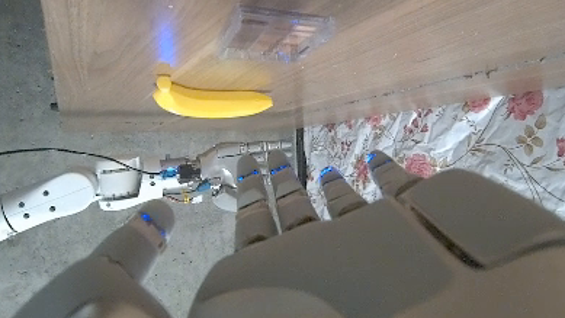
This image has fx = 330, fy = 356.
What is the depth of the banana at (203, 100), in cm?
44.7
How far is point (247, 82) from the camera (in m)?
0.42
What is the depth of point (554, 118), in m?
0.58
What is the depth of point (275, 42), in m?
0.25
